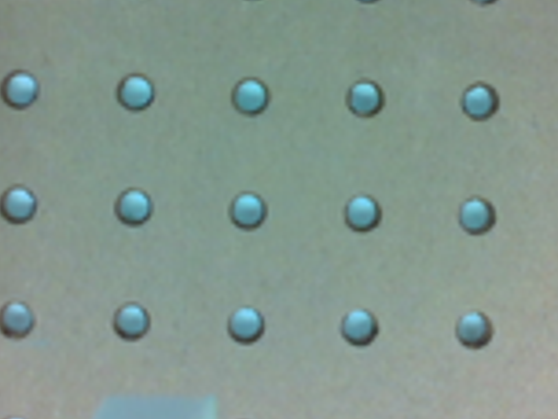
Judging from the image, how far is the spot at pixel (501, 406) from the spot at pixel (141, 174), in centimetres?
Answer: About 9.0 cm.
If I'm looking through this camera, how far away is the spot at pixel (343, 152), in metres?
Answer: About 0.235 m.
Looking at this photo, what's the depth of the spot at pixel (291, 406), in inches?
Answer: About 9.4 in.
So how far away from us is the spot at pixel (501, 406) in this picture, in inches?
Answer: About 9.5 in.
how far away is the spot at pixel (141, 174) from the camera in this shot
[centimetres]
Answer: About 23.4 cm.
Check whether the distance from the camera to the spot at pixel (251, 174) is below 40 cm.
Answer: Yes.
